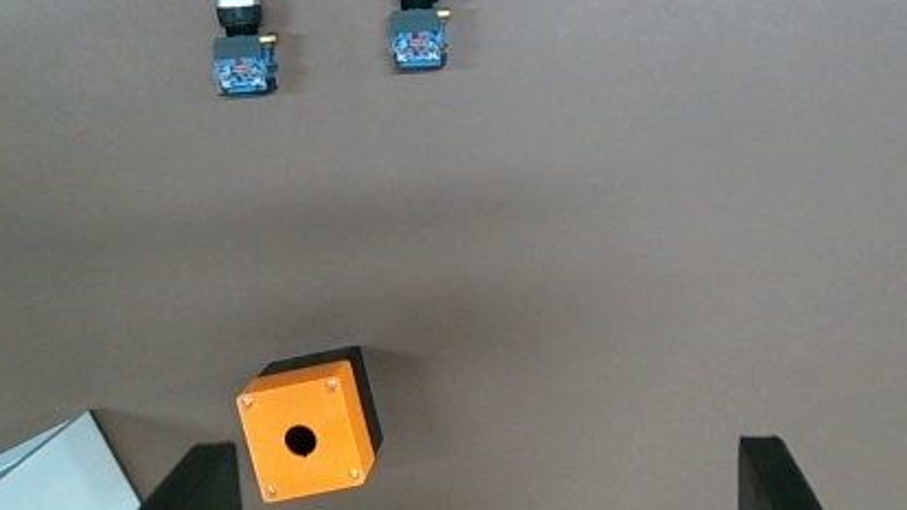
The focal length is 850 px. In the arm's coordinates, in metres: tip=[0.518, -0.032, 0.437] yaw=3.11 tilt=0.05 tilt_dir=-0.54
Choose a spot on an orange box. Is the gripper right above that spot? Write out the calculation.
Orange box: at (310, 416)
Going straight down, the gripper lands at: (554, 172)
Error right in the picture ≈ -0.164 m
Error up in the picture ≈ -0.156 m
Picture right, in the arm's axes = (cos(yaw), sin(yaw)) = (cos(3.11), sin(3.11)) = (-1.000, 0.032)
Picture up, in the arm's axes = (-sin(yaw), cos(yaw)) = (-0.032, -1.000)
Move = error right · picture right + error up · picture up = -0.164 · (-1.000, 0.032) + (-0.156) · (-0.032, -1.000) = (0.169, 0.151) m
Goal = tip + move = (0.518, -0.032) + (0.169, 0.151) = (0.687, 0.119) m
Distance to move = √(0.169² + 0.151²) = 0.227 m
Lined up (within 0.02 m)? 0.227 ≥ 0.02, so no
